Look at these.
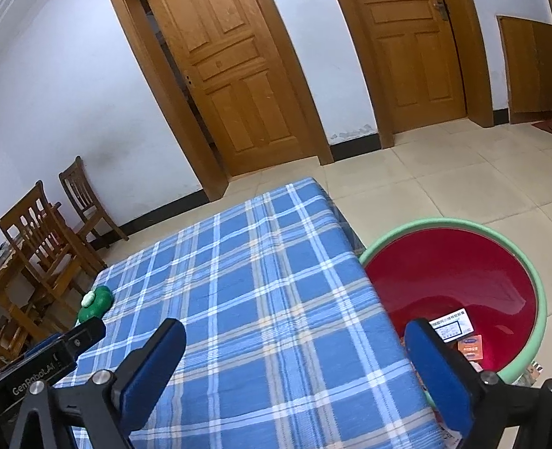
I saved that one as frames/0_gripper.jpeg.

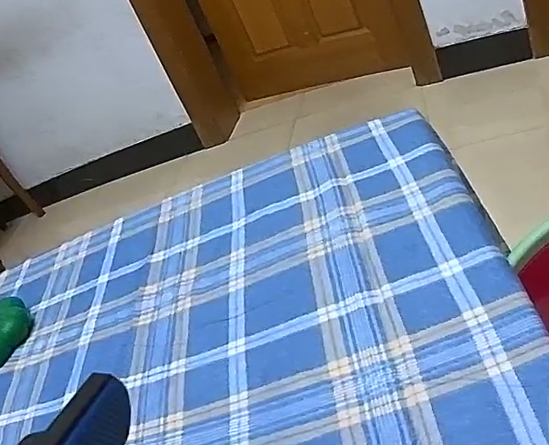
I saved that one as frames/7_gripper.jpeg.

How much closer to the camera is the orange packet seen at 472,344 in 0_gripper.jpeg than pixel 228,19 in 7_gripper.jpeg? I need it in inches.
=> 70.1
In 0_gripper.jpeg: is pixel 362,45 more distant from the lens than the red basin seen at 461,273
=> yep
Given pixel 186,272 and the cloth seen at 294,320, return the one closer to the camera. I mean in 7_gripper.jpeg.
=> cloth seen at 294,320
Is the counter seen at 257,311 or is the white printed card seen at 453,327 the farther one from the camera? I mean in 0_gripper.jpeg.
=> white printed card
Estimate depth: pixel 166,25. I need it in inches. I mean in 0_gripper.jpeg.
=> 62.1
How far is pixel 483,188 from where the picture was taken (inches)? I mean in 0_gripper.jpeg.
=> 41.7
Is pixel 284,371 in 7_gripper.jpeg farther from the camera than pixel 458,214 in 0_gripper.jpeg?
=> nope
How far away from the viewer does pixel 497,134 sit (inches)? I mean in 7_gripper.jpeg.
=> 54.5
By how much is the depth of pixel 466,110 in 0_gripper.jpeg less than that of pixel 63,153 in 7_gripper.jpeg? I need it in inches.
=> 23.1
